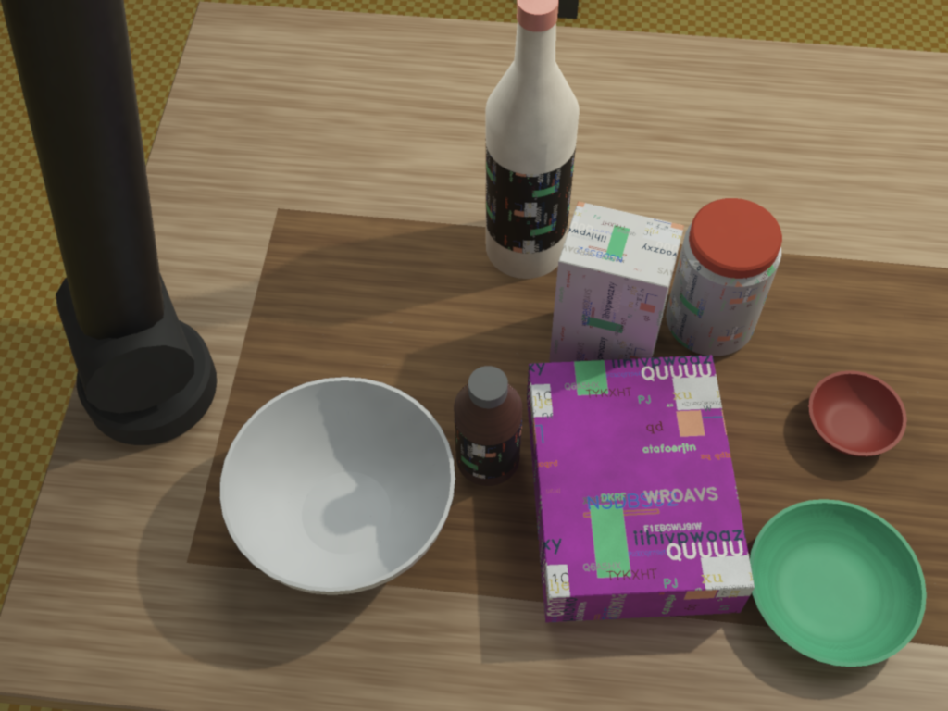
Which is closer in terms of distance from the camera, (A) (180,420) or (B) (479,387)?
(B) (479,387)

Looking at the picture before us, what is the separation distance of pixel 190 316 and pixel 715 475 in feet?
1.62

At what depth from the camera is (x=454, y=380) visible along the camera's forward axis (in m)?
1.03

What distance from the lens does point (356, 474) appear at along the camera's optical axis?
97.9cm

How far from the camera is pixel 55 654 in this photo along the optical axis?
0.91 metres

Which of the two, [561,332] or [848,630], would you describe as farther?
[561,332]

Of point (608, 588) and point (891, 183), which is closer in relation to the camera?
point (608, 588)

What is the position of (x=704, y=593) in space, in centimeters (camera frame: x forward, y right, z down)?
(87.5, 17.3, 18.0)

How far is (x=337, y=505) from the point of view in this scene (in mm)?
964

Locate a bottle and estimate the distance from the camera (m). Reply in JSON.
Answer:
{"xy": [488, 428], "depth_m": 0.896}

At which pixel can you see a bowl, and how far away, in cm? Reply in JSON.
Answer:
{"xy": [857, 413], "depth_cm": 100.4}

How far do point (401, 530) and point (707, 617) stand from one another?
0.25 metres

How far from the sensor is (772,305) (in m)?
1.07

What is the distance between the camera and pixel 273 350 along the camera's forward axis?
1.05 m

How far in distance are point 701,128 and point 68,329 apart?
644 millimetres

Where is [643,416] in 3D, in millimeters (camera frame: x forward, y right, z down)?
(943, 138, 49)

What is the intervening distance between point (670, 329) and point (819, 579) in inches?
9.99

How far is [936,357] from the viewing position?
1037 millimetres

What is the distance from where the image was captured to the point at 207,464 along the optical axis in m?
0.99
